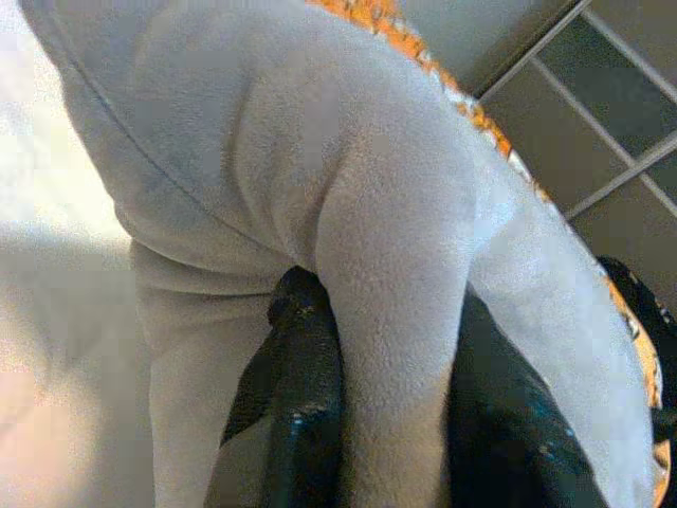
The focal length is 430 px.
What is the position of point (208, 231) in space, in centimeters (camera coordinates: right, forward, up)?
(-3.3, 10.7, 0.6)

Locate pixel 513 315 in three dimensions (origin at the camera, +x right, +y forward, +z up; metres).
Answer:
(0.045, 0.113, -0.015)

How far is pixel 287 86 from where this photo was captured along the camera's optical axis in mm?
91

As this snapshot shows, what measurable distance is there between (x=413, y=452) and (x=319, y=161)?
0.052 m

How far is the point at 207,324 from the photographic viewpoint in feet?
0.421

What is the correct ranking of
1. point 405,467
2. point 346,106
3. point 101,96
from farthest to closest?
point 101,96 > point 346,106 > point 405,467

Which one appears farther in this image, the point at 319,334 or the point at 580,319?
the point at 580,319

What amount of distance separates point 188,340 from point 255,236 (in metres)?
0.052

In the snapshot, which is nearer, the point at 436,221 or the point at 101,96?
the point at 436,221

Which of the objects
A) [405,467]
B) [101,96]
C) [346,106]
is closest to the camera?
[405,467]

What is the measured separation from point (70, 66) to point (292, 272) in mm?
79

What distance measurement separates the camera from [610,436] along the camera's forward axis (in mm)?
123

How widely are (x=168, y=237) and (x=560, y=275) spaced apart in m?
0.110

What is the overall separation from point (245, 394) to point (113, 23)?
97 millimetres

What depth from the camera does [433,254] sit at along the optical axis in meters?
0.068

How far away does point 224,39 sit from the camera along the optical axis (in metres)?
0.099

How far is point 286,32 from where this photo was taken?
9.9 cm

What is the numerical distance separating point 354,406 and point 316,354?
0.033 ft

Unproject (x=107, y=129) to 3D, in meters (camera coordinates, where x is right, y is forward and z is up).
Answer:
(-0.058, 0.107, 0.031)

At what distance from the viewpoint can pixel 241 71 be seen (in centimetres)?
9.7

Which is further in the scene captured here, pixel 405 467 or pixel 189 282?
pixel 189 282

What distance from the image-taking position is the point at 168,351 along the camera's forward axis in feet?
0.465

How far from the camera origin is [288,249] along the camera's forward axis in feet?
0.290
